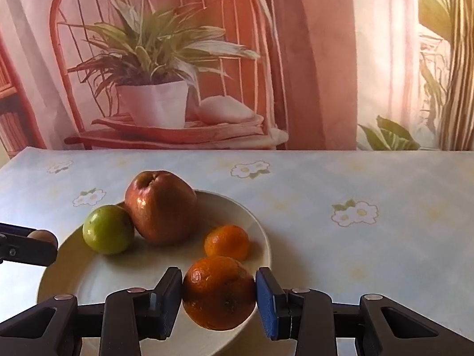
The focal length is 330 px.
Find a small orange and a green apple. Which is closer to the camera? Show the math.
Small orange: at (227, 242), depth: about 24.9 cm
Green apple: at (107, 229), depth: about 28.3 cm
Comparison: 24.9 < 28.3
Closer to the camera: small orange
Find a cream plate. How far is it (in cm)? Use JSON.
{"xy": [91, 278], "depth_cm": 28.3}
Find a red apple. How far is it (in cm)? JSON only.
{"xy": [161, 207], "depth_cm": 27.3}
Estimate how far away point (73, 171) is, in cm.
47.1
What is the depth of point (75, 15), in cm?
47.3
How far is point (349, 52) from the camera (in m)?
0.412
